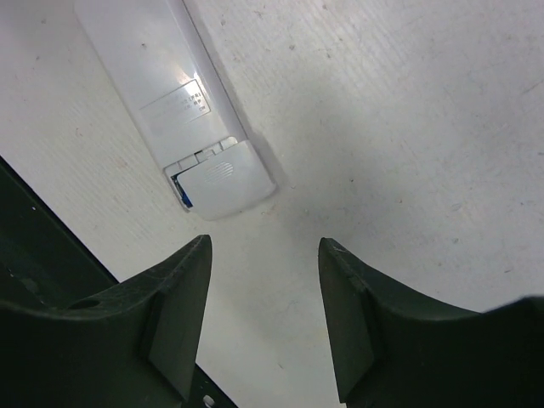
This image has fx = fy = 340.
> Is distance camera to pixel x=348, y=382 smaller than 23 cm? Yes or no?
yes
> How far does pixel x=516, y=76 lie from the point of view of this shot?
I'd say 16.8 cm.
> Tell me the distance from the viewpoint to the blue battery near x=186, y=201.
20.1 cm.
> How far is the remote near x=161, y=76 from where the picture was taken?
About 17.5 cm.
